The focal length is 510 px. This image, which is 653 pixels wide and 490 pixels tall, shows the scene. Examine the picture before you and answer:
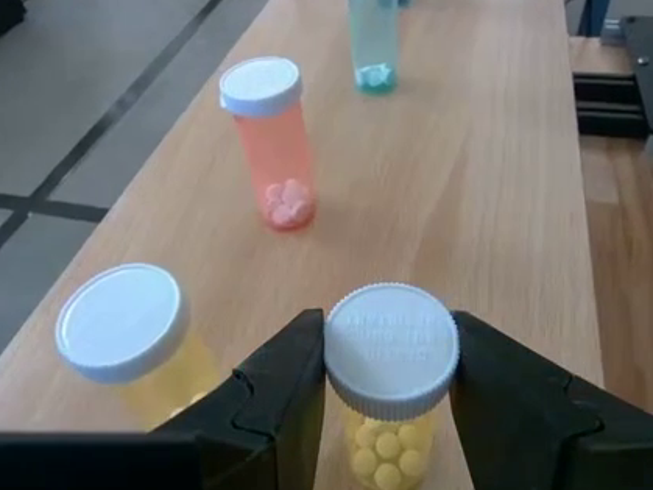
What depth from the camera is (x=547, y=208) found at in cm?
19.0

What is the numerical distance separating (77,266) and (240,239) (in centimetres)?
6.5

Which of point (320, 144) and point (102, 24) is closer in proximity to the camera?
point (320, 144)

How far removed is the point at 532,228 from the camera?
185 millimetres

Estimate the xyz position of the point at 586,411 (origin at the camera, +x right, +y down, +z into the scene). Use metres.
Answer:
(0.033, 0.021, 0.063)

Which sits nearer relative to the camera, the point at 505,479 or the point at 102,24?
the point at 505,479

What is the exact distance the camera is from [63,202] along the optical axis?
178.0cm

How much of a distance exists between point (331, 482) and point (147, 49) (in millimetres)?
2656

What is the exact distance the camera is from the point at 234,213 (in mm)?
210

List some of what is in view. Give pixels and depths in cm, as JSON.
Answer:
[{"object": "yellow bottle", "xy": [388, 451], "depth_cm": 12.4}]

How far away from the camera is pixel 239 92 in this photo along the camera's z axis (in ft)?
0.537

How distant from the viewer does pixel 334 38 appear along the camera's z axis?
0.299 metres

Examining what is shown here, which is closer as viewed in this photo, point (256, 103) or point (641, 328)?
point (256, 103)

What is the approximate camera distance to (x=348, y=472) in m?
0.137

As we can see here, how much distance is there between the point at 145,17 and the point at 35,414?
292.8 cm

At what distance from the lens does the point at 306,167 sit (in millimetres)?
196

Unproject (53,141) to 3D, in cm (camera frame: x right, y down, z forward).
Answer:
(-107.4, -40.9, 203.1)

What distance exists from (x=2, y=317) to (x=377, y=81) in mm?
1578
